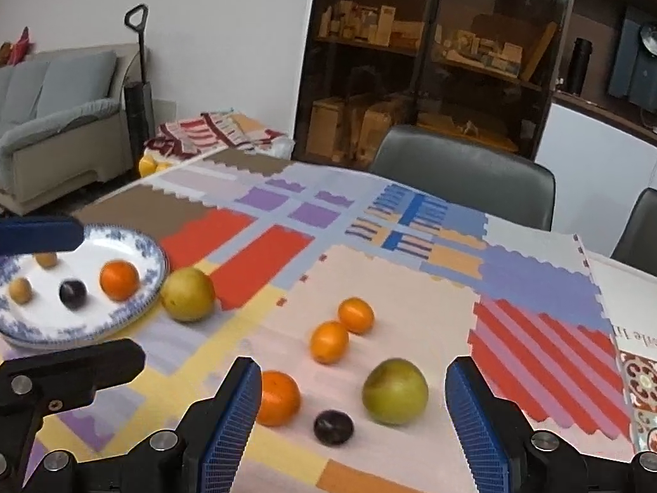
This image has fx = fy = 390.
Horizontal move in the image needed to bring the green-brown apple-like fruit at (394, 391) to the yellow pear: left.
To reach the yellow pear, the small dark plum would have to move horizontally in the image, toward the left.
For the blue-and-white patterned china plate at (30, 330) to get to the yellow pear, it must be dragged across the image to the right.
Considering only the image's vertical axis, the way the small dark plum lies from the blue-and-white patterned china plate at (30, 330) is down.
